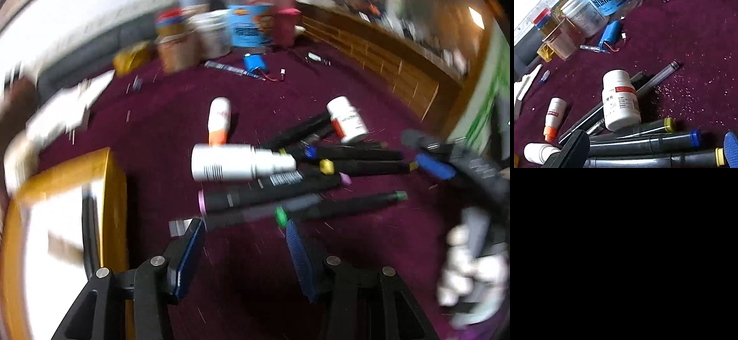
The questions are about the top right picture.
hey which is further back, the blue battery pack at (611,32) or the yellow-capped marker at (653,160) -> Farther: the blue battery pack
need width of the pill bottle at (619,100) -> My estimate is 3.4 cm.
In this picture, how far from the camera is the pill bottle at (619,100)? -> Roughly 18.0 cm from the viewpoint.
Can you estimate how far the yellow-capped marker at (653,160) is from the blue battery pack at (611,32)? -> ~28.1 cm
